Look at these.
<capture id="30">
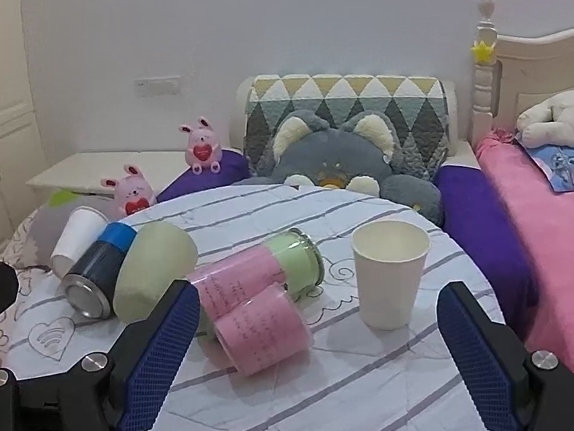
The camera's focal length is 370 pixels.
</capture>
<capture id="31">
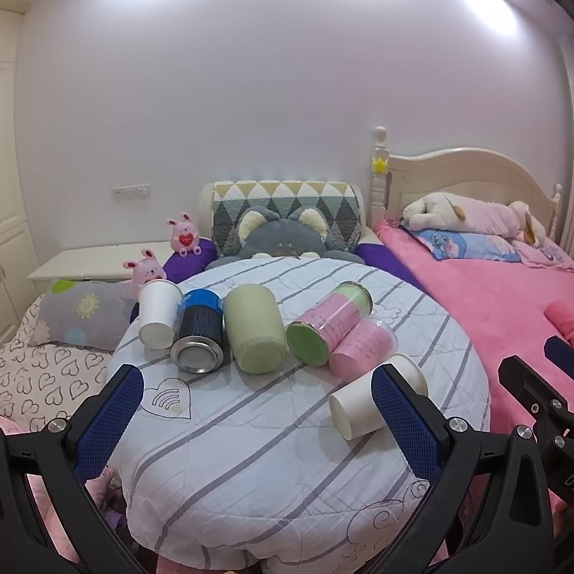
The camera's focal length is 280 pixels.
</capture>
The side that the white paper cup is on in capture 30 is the right.
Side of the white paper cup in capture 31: left.
